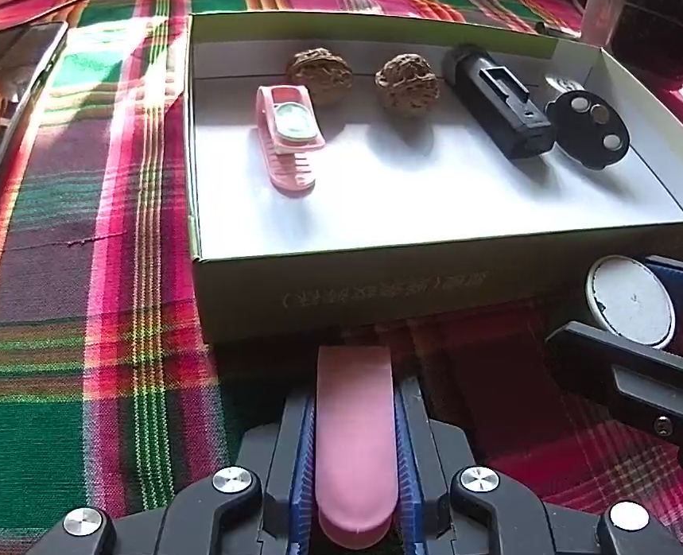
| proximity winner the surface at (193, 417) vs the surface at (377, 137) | the surface at (193, 417) |
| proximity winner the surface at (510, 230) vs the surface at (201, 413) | the surface at (201, 413) |
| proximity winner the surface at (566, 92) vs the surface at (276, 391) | the surface at (276, 391) |
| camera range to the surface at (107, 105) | 0.194 m |
